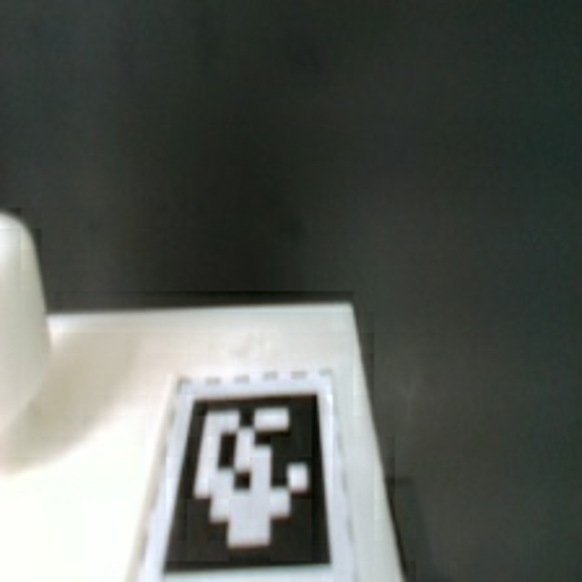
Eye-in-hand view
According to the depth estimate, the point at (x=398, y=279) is 14 cm from the camera.
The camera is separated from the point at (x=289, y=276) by 14 cm.
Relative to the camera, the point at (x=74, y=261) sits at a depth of 14 cm.
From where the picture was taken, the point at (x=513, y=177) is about 13 cm away.
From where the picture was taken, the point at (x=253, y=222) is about 14 cm away.
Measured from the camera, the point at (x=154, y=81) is 13 cm away.
